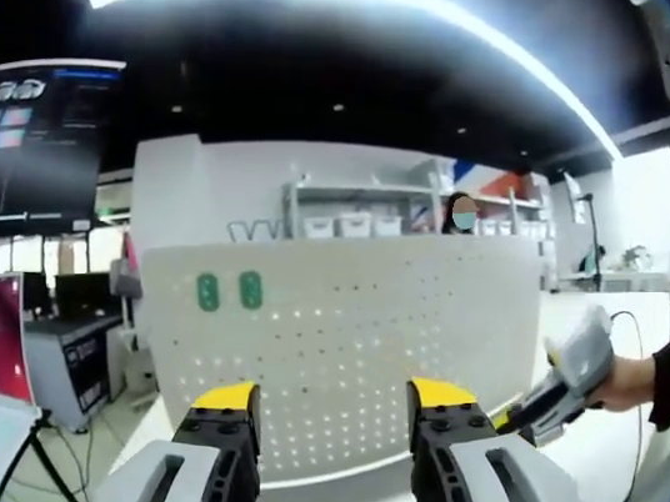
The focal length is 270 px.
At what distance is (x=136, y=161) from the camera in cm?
217.0

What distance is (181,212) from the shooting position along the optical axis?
2.345 metres

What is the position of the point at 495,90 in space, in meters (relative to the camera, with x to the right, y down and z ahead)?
(1.733, -1.741, 2.086)

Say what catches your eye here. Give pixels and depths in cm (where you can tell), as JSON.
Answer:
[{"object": "person", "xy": [463, 212], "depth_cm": 156.9}, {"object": "large screen", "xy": [25, 141]}]

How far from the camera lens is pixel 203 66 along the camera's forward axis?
1.609 metres

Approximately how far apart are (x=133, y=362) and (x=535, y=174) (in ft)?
20.929

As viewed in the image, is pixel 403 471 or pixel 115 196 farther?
pixel 115 196

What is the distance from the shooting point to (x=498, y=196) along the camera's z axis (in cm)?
376.8

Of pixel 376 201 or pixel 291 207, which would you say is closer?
pixel 291 207

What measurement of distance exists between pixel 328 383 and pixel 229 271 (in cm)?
18.9

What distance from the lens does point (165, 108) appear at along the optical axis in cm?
191.4

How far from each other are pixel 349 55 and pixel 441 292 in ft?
7.248

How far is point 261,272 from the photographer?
0.986 feet

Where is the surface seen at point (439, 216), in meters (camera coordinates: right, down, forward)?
(1.076, -0.358, 2.583)

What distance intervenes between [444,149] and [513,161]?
1.483 metres

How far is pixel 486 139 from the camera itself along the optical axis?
9.831 ft

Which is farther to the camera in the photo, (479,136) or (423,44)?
(479,136)

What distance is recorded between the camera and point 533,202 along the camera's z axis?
3472 millimetres
